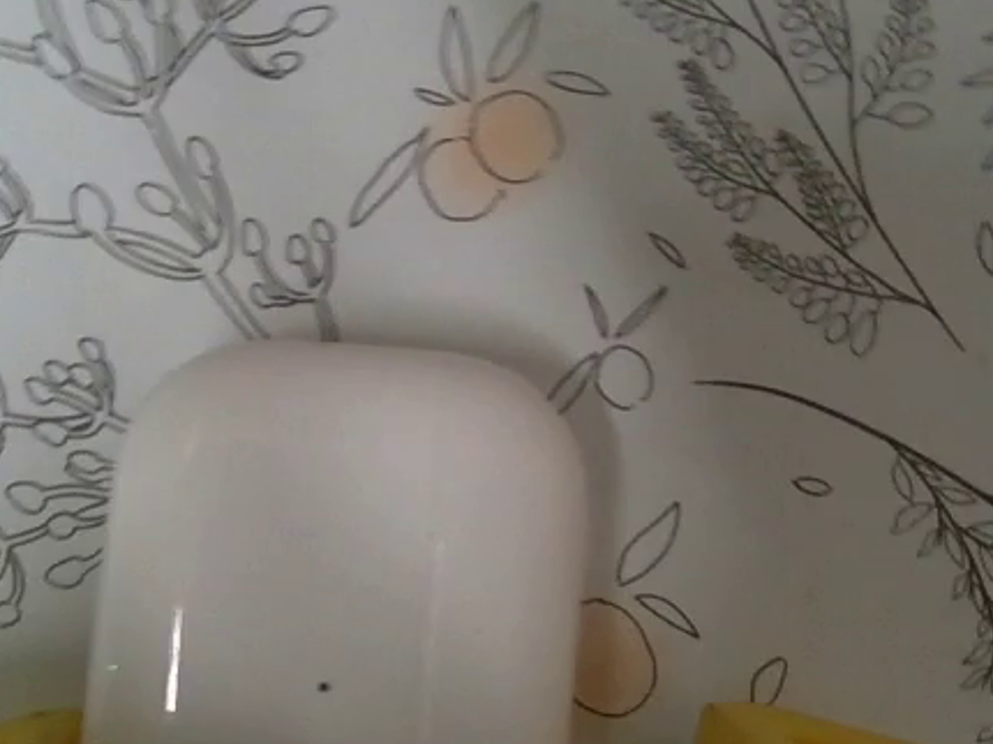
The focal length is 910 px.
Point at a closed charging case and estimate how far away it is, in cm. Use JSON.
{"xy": [336, 546], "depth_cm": 7.7}
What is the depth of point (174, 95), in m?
0.101
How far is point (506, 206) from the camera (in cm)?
10.0
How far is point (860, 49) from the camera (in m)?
0.102
